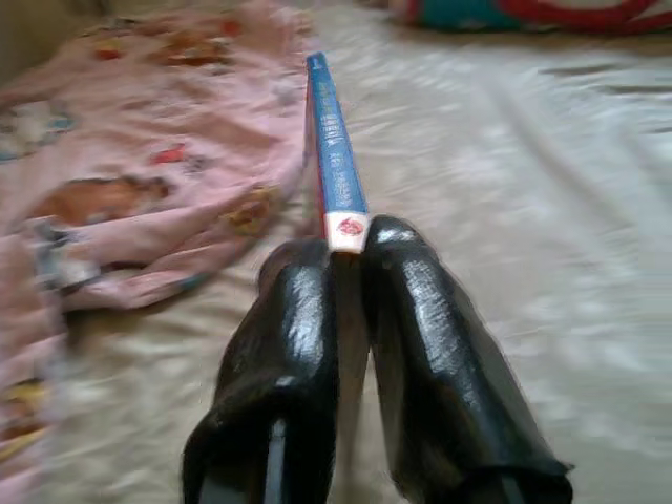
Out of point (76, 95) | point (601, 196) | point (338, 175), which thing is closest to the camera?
point (338, 175)

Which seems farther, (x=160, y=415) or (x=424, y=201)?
(x=424, y=201)

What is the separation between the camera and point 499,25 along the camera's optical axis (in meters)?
0.899

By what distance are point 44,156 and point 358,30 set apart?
2.316 ft

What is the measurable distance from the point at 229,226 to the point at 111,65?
0.632 metres

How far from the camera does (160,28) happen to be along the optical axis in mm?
1007

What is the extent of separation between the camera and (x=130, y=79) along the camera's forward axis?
0.860 m

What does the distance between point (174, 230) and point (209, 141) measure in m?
0.226

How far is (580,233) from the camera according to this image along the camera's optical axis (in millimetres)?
512

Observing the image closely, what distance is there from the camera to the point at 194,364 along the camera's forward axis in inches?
16.83

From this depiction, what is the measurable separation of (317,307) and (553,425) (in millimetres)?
387

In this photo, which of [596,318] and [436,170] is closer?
[596,318]

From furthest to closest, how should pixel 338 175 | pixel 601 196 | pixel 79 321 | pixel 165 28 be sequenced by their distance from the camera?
1. pixel 165 28
2. pixel 601 196
3. pixel 79 321
4. pixel 338 175

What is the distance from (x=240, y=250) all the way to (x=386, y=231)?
45.9 centimetres

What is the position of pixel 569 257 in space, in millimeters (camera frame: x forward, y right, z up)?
(489, 279, -12)

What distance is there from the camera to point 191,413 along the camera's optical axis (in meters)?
0.393

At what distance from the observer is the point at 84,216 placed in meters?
0.558

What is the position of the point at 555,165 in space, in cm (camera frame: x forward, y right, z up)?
(60.3, 32.5, 11.9)

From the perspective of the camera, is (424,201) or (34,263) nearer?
(34,263)

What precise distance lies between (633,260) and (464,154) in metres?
0.269

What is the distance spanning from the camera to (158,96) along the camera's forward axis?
2.638 feet

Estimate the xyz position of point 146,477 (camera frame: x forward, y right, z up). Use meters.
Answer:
(0.357, -0.158, -0.196)

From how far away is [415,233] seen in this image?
0.277 ft
